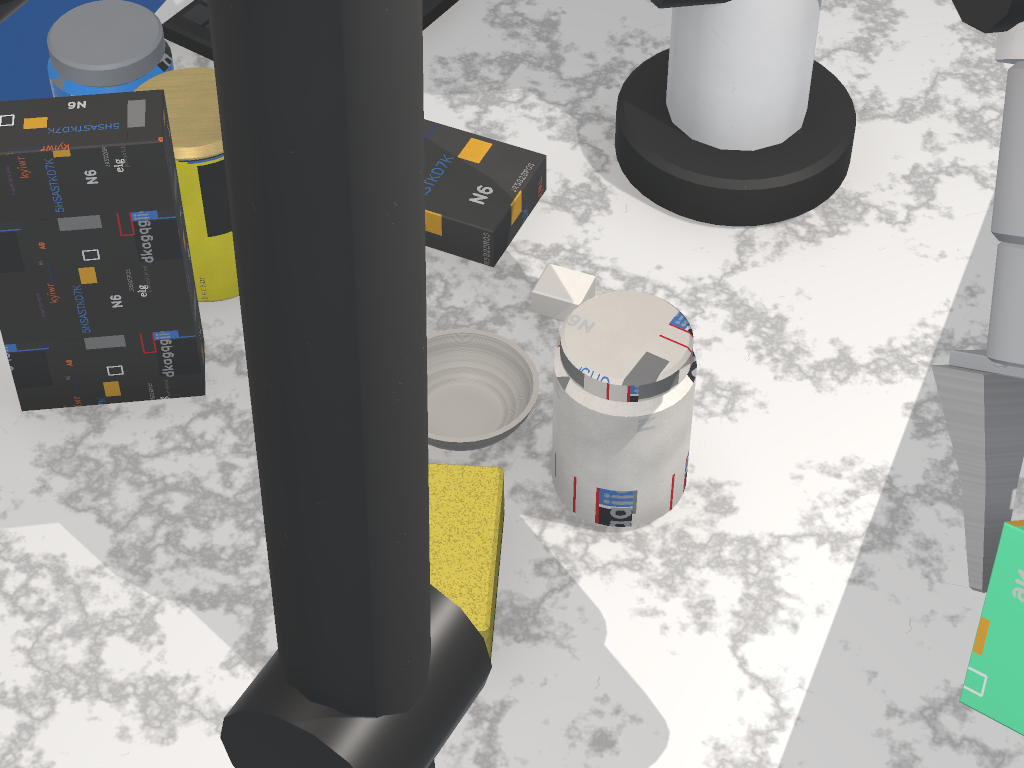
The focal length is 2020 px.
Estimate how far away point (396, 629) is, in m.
0.639
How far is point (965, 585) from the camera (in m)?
0.974
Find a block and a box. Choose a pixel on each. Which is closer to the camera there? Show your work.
Block: pixel (561, 291), depth ≈ 109.0 cm
Box: pixel (95, 253), depth ≈ 97.9 cm
Compare the depths: 97.9 < 109.0
Answer: box
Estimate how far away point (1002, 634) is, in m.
0.739
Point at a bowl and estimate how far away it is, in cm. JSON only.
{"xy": [476, 388], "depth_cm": 105.8}
